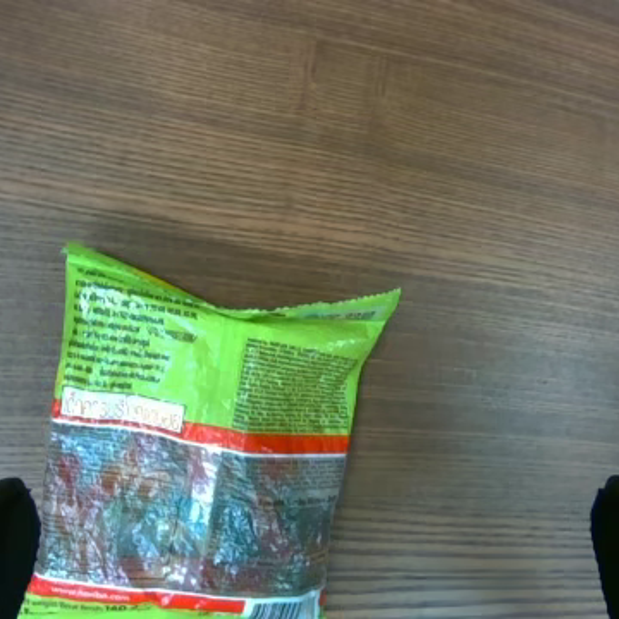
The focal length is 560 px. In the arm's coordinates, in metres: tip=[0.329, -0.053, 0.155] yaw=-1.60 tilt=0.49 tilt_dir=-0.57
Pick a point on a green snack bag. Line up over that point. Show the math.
Green snack bag: pixel (203, 398)
Where the gripper would land: (225, 380)
Error right in the image ≈ -0.009 m
Error up in the image ≈ -0.007 m
Image right, in the arm's axes = (cos(yaw), sin(yaw)) = (cos(-1.60), sin(-1.60)) = (-0.029, -1.000)
Image up, in the arm's axes = (-sin(yaw), cos(yaw)) = (1.000, -0.029)
Move = error right × image right + error up × image up = -0.009 × (-0.029, -1.000) + (-0.007) × (1.000, -0.029) = (-0.007, 0.009) m
Goal = tip + move = (0.329, -0.053) + (-0.007, 0.009) = (0.322, -0.044) m
Length of the move = √((-0.007)² + 0.009²) = 0.011 m
Lined up already (within 0.02 m)? 0.011 < 0.02, so yes
